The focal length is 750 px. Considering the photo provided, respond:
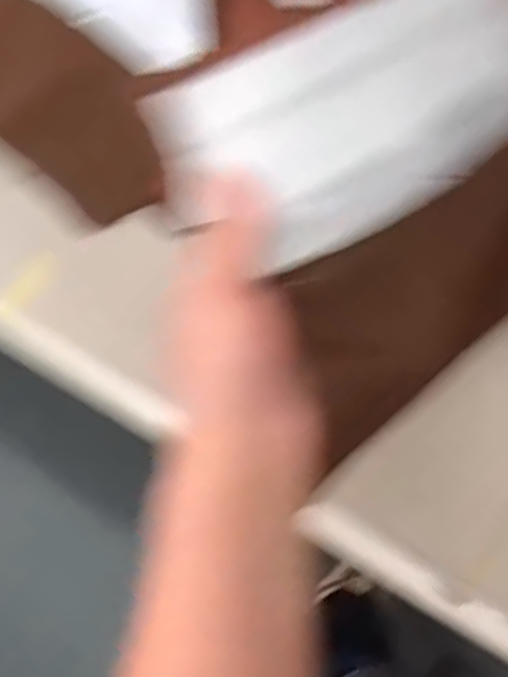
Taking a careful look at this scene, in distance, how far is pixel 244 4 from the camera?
0.505m

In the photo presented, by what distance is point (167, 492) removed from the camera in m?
0.294

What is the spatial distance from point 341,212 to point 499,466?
9.85 inches

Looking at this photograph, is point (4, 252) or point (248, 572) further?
point (4, 252)

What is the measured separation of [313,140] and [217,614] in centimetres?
19.6

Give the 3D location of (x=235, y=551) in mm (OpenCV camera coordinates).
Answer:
(-7, 80, 289)

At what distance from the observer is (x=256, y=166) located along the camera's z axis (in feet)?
1.050

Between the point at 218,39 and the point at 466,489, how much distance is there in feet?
1.156

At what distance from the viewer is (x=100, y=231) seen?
0.572 m

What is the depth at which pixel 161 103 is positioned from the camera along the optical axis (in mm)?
306

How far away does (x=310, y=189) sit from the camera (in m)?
0.329

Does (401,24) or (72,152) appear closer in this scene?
(401,24)

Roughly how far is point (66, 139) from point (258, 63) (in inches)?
12.43

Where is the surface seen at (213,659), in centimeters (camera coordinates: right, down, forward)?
(-1.4, 11.3, 27.3)

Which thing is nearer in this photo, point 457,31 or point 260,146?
point 260,146

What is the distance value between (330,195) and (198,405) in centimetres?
11.0

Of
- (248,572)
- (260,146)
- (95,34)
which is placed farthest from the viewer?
(95,34)

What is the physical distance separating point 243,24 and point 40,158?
0.197 metres

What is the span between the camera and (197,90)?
307 mm

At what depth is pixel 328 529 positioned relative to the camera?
0.498 meters

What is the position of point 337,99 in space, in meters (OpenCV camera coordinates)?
(0.037, -0.105, 0.324)

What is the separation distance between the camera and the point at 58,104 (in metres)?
0.600

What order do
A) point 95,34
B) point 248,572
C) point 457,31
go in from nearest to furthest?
1. point 248,572
2. point 457,31
3. point 95,34
